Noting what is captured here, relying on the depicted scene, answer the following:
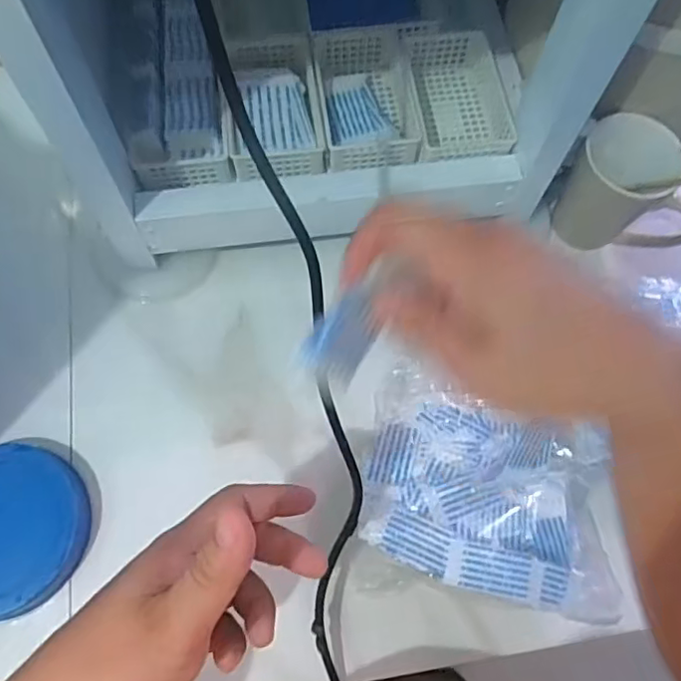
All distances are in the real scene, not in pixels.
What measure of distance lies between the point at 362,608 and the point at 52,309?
35.2cm

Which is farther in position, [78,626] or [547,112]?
[547,112]

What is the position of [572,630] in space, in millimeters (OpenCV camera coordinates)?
(165, 205, 421)

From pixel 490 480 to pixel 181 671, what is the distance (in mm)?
267

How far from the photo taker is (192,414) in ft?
1.604

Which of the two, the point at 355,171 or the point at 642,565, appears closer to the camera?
the point at 642,565

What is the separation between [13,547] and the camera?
421 mm

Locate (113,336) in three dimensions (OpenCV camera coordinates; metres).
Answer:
(-0.192, -0.004, 0.501)

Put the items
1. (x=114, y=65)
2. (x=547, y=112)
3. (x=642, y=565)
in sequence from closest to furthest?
(x=642, y=565)
(x=547, y=112)
(x=114, y=65)

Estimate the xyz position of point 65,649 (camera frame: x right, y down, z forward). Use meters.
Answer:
(-0.115, 0.130, 0.249)

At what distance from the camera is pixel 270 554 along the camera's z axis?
0.321 metres

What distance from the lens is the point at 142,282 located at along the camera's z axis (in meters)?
0.516

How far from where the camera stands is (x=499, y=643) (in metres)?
0.433

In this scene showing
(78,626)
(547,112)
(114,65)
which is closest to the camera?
(78,626)

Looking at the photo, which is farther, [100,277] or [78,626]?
[100,277]

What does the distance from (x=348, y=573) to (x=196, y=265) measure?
287mm

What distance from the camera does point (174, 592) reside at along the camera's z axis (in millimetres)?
246

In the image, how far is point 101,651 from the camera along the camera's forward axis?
0.785ft

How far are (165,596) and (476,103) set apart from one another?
46.3 cm

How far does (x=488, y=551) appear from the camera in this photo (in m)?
0.410

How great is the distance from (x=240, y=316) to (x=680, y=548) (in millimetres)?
361

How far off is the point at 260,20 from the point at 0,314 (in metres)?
0.354

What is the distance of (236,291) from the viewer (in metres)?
0.519
